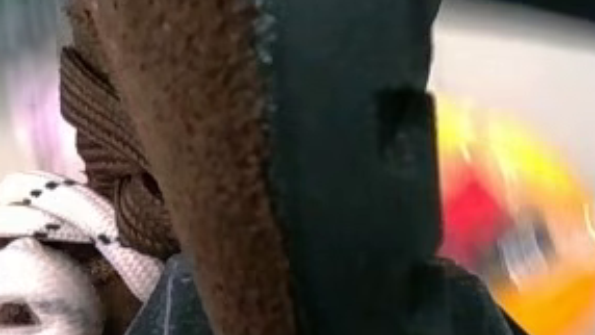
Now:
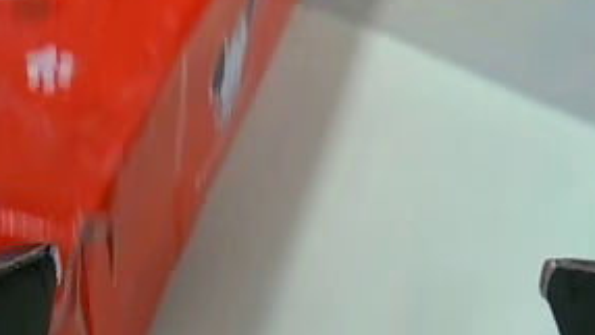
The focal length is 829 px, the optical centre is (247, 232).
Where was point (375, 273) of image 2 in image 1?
out of view
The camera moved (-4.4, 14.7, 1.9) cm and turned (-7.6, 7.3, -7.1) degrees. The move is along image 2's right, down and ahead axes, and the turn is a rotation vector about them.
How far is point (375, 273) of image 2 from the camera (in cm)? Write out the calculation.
Match in image 1: out of view, so can't triangulate
Depth ≈ 24.3 cm
